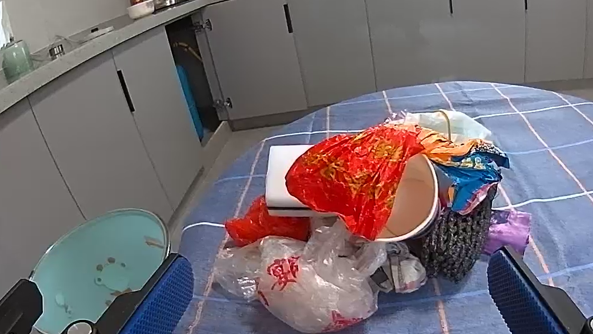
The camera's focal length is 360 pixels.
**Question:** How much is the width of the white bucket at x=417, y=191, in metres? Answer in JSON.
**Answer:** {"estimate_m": 0.028}

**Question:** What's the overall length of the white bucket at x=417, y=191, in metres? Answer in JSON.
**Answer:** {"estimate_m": 0.051}

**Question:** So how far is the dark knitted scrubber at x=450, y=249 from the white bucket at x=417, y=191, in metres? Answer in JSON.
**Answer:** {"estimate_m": 0.050}

